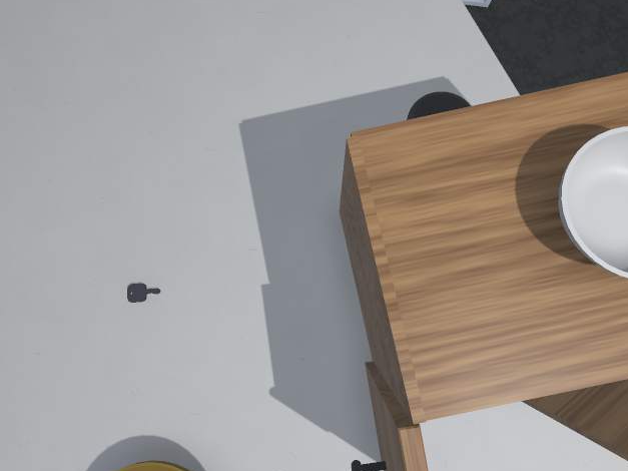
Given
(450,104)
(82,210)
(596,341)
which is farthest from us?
(82,210)

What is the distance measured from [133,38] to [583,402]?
0.690m

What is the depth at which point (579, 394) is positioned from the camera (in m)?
0.360

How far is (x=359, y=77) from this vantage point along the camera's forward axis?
552mm

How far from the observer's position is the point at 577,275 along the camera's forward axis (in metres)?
0.259

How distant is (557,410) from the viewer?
1.189ft

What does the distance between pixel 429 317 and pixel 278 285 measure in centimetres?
28.3

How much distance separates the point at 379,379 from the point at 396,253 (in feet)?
0.591

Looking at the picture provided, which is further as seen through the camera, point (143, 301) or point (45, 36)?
point (45, 36)

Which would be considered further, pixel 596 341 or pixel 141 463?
pixel 141 463

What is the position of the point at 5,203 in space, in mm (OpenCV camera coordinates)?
(-422, -43, 547)

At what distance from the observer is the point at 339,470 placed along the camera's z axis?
480 millimetres

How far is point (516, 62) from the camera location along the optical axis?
127.9 cm

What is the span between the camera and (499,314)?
25.7 cm

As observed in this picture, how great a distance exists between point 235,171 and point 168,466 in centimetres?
36.0

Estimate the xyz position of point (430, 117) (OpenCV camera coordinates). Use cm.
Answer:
(8.1, -8.2, 27.8)

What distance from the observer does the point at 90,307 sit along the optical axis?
0.521 meters
